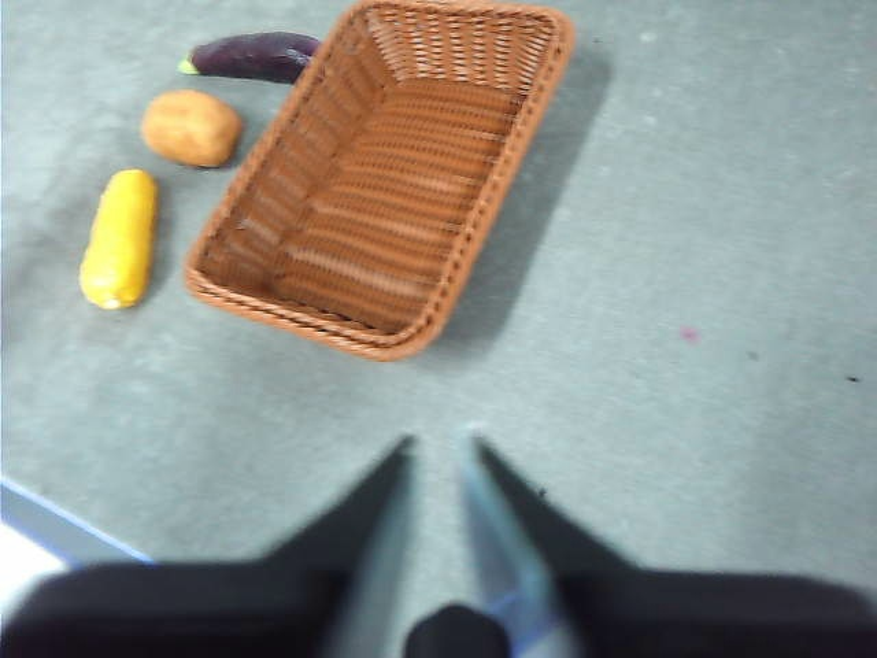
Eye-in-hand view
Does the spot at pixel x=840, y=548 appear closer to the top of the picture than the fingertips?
No.
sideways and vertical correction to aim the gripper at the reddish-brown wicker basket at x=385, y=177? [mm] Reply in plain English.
Move 48 millimetres left and 8 millimetres up to align with the reddish-brown wicker basket.
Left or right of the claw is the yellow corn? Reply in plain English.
Pretty sure it's left.
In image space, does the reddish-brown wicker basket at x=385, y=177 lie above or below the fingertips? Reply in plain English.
In the picture, the reddish-brown wicker basket at x=385, y=177 is above the fingertips.
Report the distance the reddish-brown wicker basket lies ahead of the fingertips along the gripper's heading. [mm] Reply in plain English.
371 millimetres ahead.
